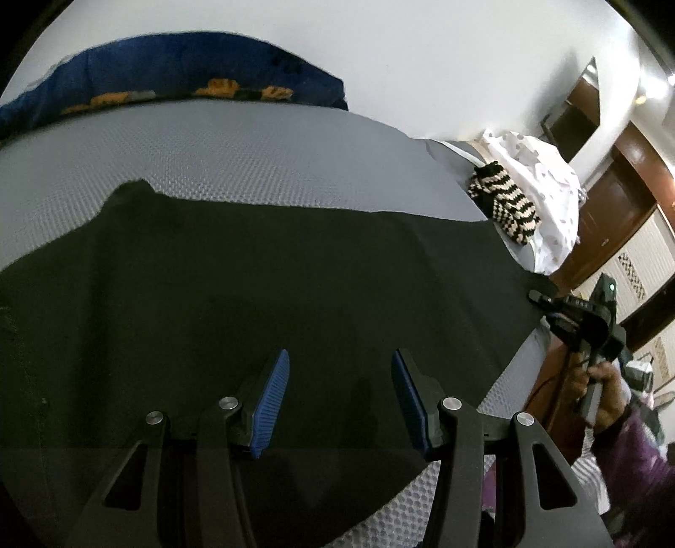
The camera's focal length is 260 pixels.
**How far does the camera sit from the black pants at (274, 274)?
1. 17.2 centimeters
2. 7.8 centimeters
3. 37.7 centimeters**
1. 17.2 centimeters

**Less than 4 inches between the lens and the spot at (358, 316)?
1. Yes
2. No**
2. No

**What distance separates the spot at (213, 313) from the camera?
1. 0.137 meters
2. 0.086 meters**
1. 0.137 meters

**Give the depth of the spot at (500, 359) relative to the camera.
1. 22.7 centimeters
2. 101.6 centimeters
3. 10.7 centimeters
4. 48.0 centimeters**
1. 22.7 centimeters

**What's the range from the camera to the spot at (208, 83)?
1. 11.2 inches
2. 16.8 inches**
1. 11.2 inches

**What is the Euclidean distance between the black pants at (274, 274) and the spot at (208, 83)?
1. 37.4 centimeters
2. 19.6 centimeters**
1. 37.4 centimeters

